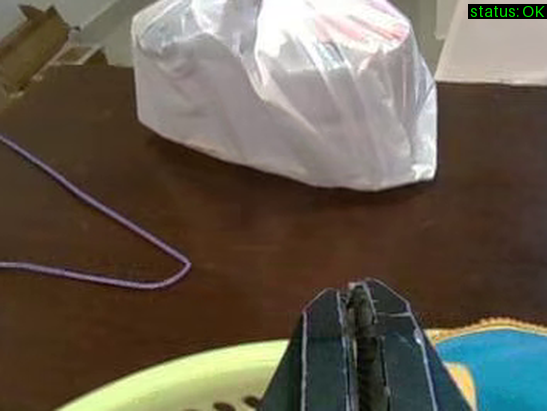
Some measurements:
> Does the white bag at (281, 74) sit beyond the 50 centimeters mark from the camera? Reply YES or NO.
NO
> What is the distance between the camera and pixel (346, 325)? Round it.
10 centimeters
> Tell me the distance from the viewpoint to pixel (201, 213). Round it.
46 centimeters
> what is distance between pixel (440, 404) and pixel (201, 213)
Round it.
39 centimeters
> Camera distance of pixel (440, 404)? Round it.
8 centimeters
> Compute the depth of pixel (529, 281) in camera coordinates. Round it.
37 centimeters
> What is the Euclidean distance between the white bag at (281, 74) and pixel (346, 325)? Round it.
33 centimeters
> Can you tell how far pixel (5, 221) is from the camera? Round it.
48 centimeters
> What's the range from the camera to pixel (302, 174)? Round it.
46 centimeters
